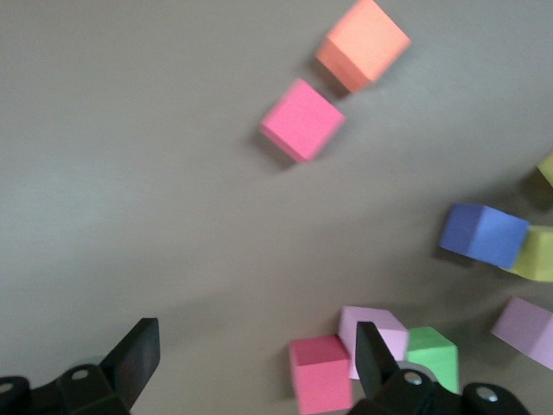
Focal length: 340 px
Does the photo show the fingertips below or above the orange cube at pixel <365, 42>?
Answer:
below
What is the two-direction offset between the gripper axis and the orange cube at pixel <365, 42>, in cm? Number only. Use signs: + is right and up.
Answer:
[9.8, 21.8]
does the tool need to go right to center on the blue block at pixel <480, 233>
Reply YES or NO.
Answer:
YES
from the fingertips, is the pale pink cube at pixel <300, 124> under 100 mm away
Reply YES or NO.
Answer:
NO
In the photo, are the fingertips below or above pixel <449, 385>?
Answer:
above
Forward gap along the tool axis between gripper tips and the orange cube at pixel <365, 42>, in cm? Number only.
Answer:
19.5
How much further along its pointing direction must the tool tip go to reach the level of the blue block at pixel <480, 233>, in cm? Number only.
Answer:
21.3
